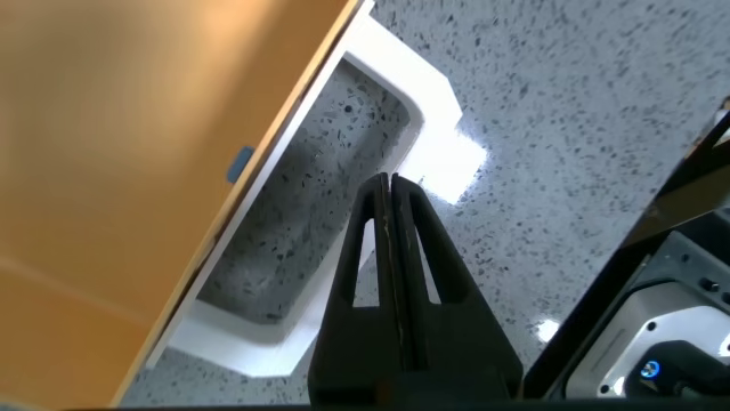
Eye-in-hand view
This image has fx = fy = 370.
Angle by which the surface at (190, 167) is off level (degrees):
3°
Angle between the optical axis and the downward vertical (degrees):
18°
